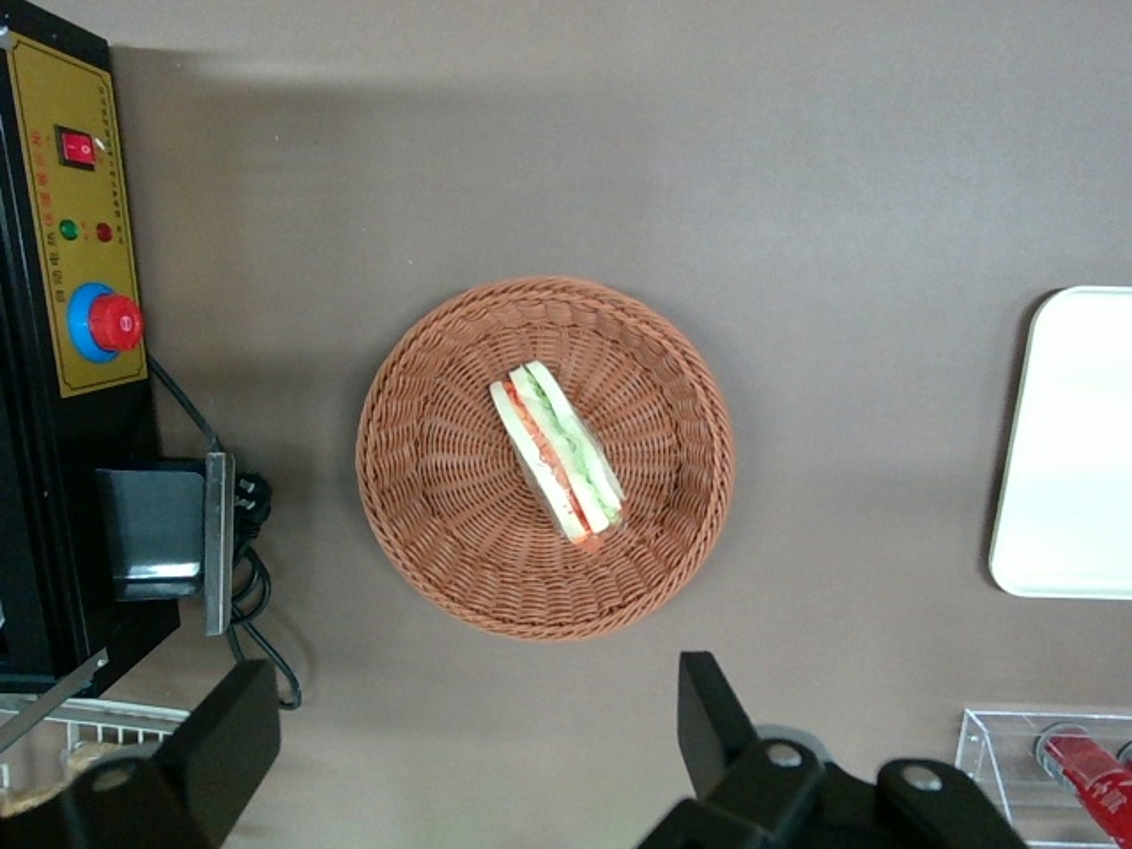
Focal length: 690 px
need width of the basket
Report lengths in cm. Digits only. 29.1
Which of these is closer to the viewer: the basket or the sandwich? sandwich
